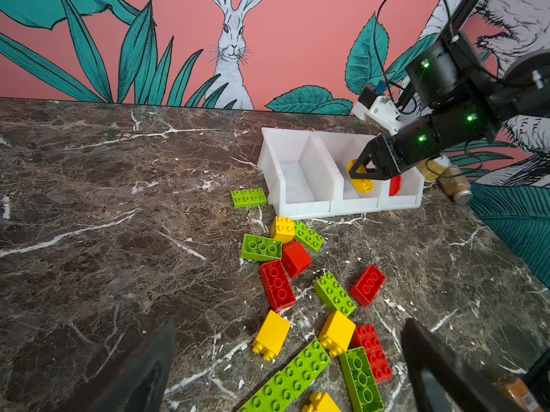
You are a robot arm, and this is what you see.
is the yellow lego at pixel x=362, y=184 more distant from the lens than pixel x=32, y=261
Yep.
